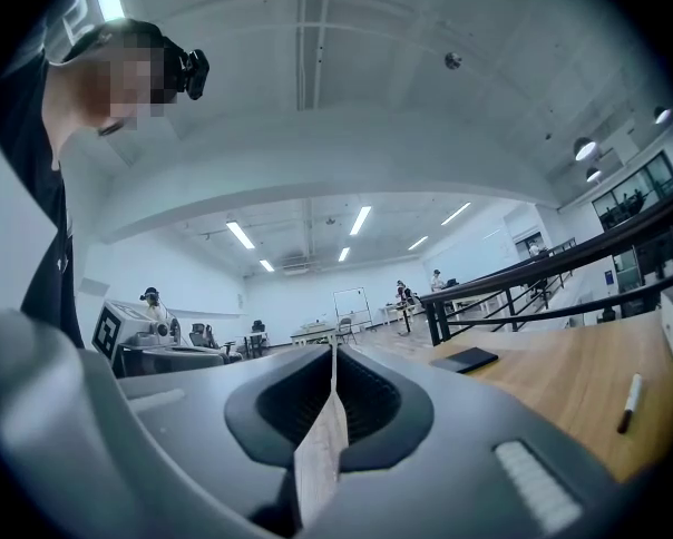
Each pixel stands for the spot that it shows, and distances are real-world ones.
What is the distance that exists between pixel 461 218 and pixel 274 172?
6.043m

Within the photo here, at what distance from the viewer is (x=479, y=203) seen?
13.317 ft

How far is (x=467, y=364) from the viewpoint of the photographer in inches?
18.46

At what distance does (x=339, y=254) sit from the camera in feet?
20.187

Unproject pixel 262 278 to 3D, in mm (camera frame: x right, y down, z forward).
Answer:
(-2750, 365, 5945)

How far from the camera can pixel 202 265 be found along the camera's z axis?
12.745ft

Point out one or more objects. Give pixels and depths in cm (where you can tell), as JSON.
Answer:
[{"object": "marker", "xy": [633, 393]}, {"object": "notebook", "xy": [465, 360], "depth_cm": 50.9}]

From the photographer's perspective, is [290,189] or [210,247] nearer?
[290,189]

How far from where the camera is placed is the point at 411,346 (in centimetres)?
320.8

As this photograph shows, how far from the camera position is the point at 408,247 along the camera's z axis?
6153 millimetres

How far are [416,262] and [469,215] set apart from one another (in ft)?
8.644

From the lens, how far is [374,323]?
5882 millimetres

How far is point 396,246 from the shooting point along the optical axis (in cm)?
617.2

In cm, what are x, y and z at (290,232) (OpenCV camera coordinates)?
(-133.4, -107.4, 467.6)

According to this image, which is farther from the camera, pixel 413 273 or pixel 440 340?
pixel 413 273

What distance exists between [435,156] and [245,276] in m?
6.503

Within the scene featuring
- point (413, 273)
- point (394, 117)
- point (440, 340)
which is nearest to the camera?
point (440, 340)

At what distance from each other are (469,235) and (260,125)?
633.0 centimetres
